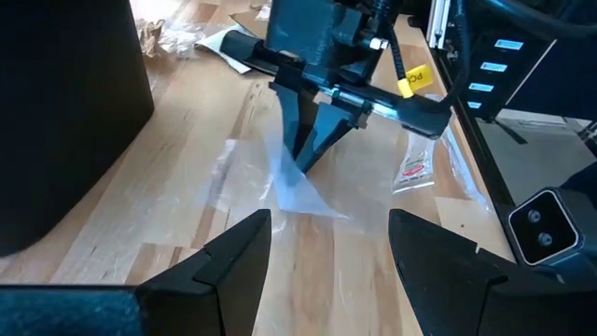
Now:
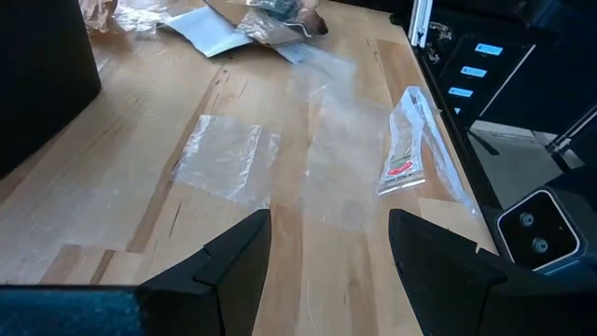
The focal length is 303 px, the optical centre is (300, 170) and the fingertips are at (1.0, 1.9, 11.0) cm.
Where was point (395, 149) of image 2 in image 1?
[411, 153]
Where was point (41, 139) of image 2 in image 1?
[113, 156]
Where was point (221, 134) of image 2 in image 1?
[257, 145]
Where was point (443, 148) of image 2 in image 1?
[458, 152]
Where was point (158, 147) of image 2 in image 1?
[205, 159]
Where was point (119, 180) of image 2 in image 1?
[178, 188]
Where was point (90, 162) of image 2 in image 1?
[153, 174]
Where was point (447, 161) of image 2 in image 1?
[461, 164]
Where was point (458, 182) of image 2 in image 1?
[472, 182]
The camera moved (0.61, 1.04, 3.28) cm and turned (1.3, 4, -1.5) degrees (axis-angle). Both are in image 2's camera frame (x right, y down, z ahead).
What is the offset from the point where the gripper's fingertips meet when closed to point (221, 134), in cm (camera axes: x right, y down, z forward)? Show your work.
Match in image 1: (257, 145)
Lens distortion: small
With the camera's turn undone = (257, 145) rotated by (-1.3, -4, 1.5) degrees = (236, 150)
Disparity in y = 150 - 134 = 16 px
Pixels from centre = 150 - 170 = -20 px
Depth = (focal length × move down - pixels from centre × move ahead) / disparity = (303 × 1.04 - (-20) × 3.28) / 16 = (315.12 - (-65.6)) / 16 = 380.72 / 16 = 23.8 cm
Right of the camera = (x - centre x) × depth / focal length = (221 - 300) × 23.8 / 303 = -6.2 cm
Down from the camera = (y - centre y) × depth / focal length = (134 - 170) × 23.8 / 303 = -2.8 cm
Offset = (right, down, depth) - fingertips = (-6.2, -2.8, 23.8) - (1.0, 1.9, 11.0) = (-7.2, -4.7, 12.8) cm
Would closing now pinch that exact spot? no
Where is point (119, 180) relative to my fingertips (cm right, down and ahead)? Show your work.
Match in image 1: (178, 188)
Lens distortion: small
With the camera's turn undone = (178, 188) rotated by (-1.3, -4, 1.5) degrees = (152, 192)
Disparity in x = 152 - 119 = 33 px
Pixels from centre = 152 - 300 = -148 px
Depth = (focal length × move right - pixels from centre × move ahead) / disparity = (303 × 0.61 - (-148) × 3.28) / 33 = (184.83 - (-485.44)) / 33 = 670.27 / 33 = 20.3 cm
Right of the camera = (x - centre x) × depth / focal length = (119 - 300) × 20.3 / 303 = -12.1 cm
Down from the camera = (y - centre y) × depth / focal length = (180 - 170) × 20.3 / 303 = 0.7 cm
Offset = (right, down, depth) - fingertips = (-12.1, 0.7, 20.3) - (1.0, 1.9, 11.0) = (-13.1, -1.2, 9.3) cm
Would closing now pinch that exact spot? no
